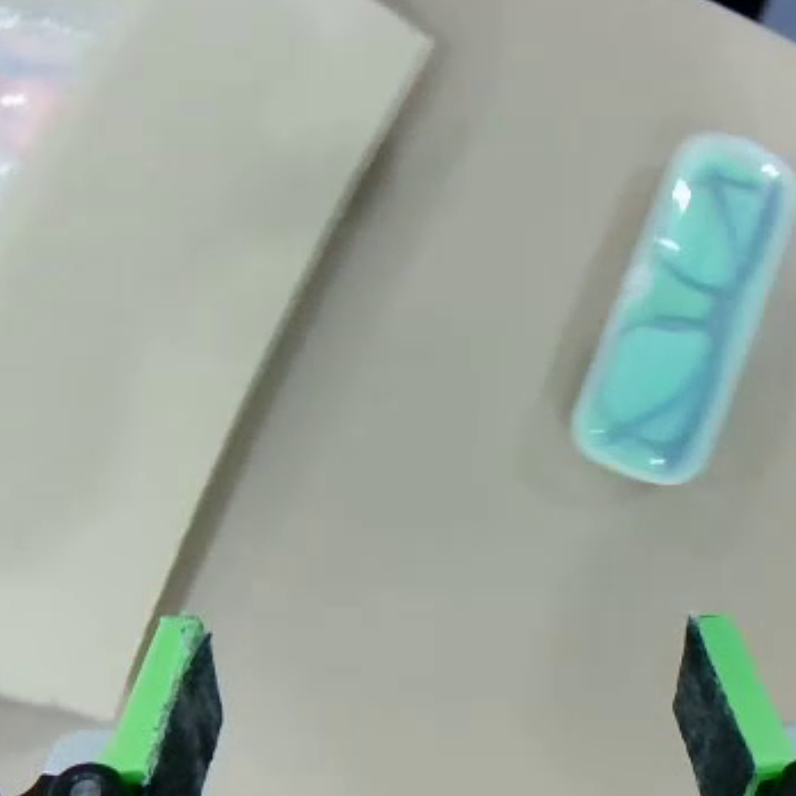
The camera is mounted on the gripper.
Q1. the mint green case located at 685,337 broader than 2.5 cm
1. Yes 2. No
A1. 1

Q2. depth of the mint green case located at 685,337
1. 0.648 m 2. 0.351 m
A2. 2

